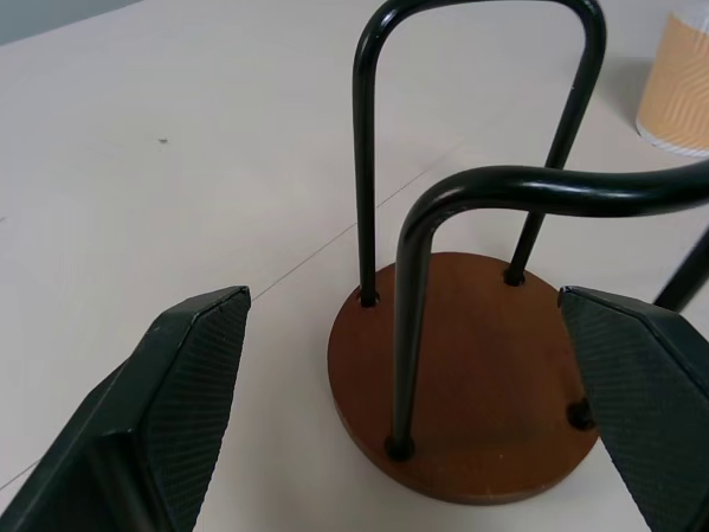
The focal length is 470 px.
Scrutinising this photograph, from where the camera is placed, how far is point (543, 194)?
0.223 feet

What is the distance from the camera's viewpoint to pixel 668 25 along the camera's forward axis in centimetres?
24.9

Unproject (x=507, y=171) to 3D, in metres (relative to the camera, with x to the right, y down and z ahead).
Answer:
(0.023, -0.014, 0.071)

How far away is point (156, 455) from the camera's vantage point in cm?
6.1

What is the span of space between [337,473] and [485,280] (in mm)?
103

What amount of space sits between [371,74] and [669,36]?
0.710 ft

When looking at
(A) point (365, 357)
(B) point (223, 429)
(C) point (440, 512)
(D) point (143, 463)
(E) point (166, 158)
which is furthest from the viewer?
(E) point (166, 158)

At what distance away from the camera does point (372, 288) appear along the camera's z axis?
7.70 inches

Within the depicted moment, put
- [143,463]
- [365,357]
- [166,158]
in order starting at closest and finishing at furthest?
1. [143,463]
2. [365,357]
3. [166,158]

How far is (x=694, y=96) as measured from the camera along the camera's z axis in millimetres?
252

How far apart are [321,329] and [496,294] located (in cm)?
7.8

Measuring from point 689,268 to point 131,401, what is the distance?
111 mm

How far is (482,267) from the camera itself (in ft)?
0.701

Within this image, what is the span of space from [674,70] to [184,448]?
0.301m

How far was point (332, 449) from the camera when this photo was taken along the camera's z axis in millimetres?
169

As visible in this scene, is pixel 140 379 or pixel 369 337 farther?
pixel 369 337

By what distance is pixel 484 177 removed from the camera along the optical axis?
0.235 feet

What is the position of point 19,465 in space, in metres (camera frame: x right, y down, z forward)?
(-0.126, 0.075, 0.173)

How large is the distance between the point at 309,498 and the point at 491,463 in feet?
0.206

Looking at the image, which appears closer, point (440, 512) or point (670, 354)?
point (670, 354)

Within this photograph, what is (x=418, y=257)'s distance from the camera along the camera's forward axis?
89 millimetres

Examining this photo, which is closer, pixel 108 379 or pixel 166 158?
pixel 108 379

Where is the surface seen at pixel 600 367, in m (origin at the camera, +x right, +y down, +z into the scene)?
(0.046, 0.019, 0.087)
